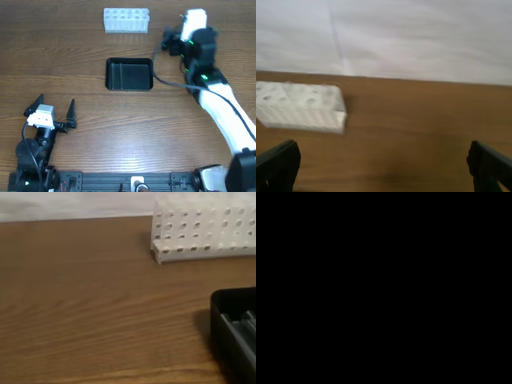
Camera distance of the tray at (236, 343)? (Unit: centimeters) A rough figure will do.
About 31 cm

what is distance of the point at (51, 203) to the camera
(Unit: centimeters) A rough figure will do.
About 58 cm

Say whether the point at (49, 198) sits closer to the lens than the point at (31, 307) does.
No

Estimate depth: the point at (83, 259). (Unit: centimeters) A rough figure will do.
About 49 cm

Find the distance between the point at (151, 275) and the camera. (Unit: centimeters) A rough figure will do.
About 46 cm

